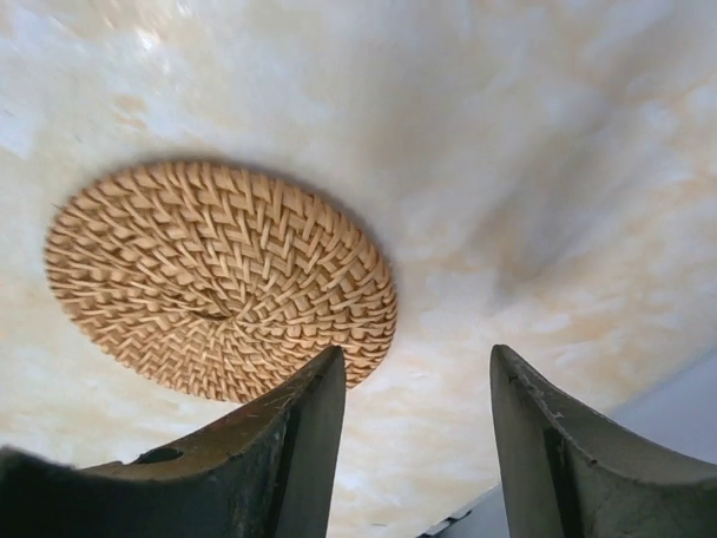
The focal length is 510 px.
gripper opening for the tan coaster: 100 millimetres
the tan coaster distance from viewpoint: 145 millimetres
